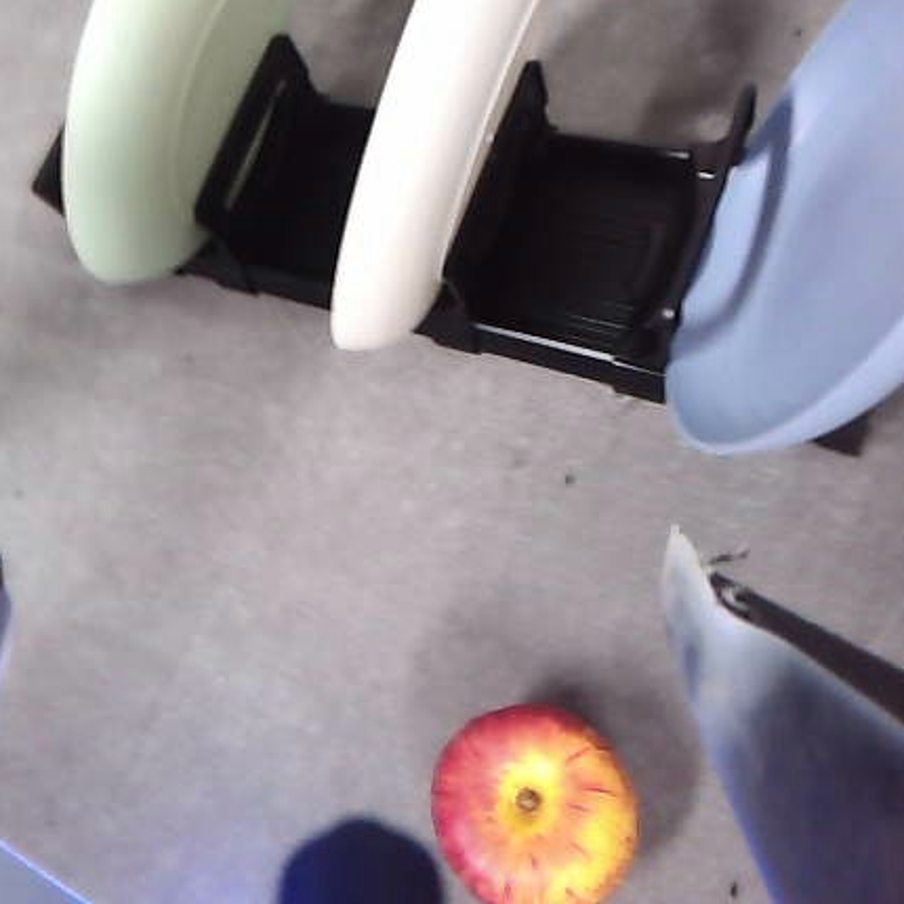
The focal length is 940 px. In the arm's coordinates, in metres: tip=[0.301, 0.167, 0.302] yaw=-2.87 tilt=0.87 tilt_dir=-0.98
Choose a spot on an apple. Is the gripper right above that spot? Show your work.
Apple: at (535, 806)
Going straight down, the gripper lands at: (587, 754)
Error right in the image ≈ 0.033 m (as if seen from straight overhead; perspective puts the point's pixel left of the landing spot)
Error up in the image ≈ -0.031 m
Image right, in the arm's axes = (cos(yaw), sin(yaw)) = (cos(-2.87), sin(-2.87)) = (-0.963, -0.268)
Image up, in the arm's axes = (-sin(yaw), cos(yaw)) = (0.268, -0.963)
Move = error right · image right + error up · image up = 0.033 · (-0.963, -0.268) + (-0.031) · (0.268, -0.963) = (-0.040, 0.021) m
Target = tip + move = (0.301, 0.167) + (-0.040, 0.021) = (0.261, 0.188) m
Length of the move = √((-0.040)² + 0.021²) = 0.045 m
Lined up (within 0.02 m)? 0.045 ≥ 0.02, so no
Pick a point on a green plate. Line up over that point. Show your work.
Green plate: at (173, 85)
Going straight down, the gripper lands at: (587, 754)
Error right in the image ≈ -0.132 m
Error up in the image ≈ 0.259 m
Image right, in the arm's axes = (cos(yaw), sin(yaw)) = (cos(-2.87), sin(-2.87)) = (-0.963, -0.268)
Image up, in the arm's axes = (-sin(yaw), cos(yaw)) = (0.268, -0.963)
Move = error right · image right + error up · image up = -0.132 · (-0.963, -0.268) + 0.259 · (0.268, -0.963) = (0.197, -0.214) m
Target = tip + move = (0.301, 0.167) + (0.197, -0.214) = (0.498, -0.047) m
Length of the move = √(0.197² + (-0.214)²) = 0.291 m
Already lined up (within 0.02 m)? 0.291 ≥ 0.02, so no
